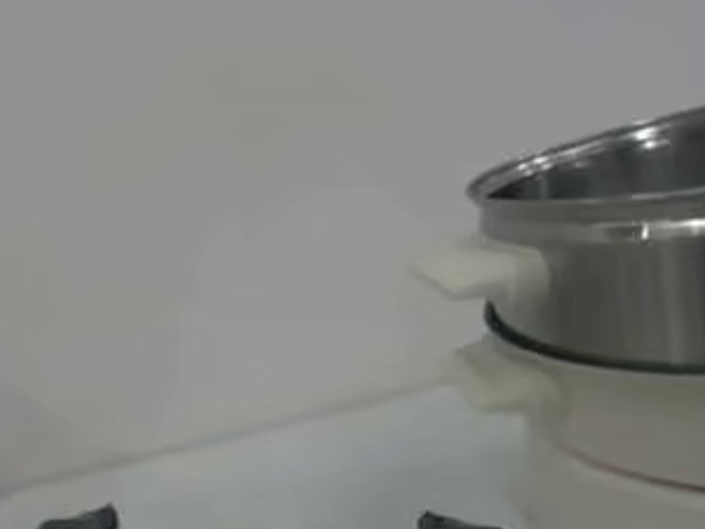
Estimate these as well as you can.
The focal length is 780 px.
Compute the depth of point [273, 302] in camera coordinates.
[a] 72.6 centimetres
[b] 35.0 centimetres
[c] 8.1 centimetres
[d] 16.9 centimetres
[a]
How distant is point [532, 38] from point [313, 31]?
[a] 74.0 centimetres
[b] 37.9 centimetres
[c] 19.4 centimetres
[c]
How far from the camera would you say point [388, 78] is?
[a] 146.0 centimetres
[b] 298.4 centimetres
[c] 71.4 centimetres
[c]
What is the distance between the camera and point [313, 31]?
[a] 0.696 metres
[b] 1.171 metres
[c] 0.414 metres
[a]
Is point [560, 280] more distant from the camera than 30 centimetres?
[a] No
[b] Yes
[b]
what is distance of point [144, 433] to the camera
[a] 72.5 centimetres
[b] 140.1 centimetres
[a]
